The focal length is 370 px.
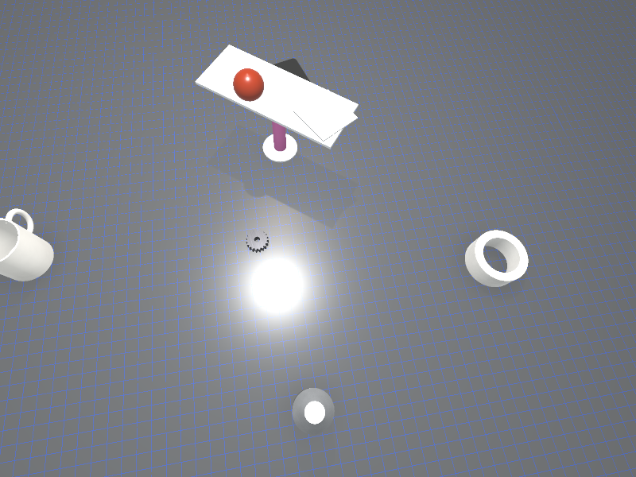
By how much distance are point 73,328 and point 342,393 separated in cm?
52.0

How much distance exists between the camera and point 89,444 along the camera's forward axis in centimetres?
62.3

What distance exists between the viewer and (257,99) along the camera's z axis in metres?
0.699

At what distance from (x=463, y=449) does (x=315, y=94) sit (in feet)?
2.334

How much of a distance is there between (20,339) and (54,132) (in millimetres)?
473

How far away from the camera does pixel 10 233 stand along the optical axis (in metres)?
0.709

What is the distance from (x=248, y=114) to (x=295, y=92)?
9.25 inches

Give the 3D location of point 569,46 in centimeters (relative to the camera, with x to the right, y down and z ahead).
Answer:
(73.3, -55.9, 106.6)

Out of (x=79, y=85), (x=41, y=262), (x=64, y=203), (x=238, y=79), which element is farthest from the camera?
(x=79, y=85)

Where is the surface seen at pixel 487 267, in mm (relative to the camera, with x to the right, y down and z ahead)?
(342, 58, 737)

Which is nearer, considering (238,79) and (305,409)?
(305,409)

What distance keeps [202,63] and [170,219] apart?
45.4 centimetres

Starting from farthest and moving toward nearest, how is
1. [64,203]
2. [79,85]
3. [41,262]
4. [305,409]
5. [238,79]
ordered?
[79,85] → [64,203] → [41,262] → [238,79] → [305,409]

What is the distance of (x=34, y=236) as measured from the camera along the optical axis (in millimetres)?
701

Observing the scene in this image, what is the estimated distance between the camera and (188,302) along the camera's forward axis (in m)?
0.723

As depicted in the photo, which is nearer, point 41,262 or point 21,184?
point 41,262

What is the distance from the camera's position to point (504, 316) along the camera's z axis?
750 mm

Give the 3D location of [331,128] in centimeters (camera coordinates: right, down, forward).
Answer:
(2.4, -20.5, 67.9)

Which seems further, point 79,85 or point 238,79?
point 79,85

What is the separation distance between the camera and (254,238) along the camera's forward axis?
0.765m

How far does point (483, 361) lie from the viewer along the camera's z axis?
0.714 m

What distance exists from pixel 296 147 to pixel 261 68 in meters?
0.194

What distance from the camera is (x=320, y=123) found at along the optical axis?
2.238 ft
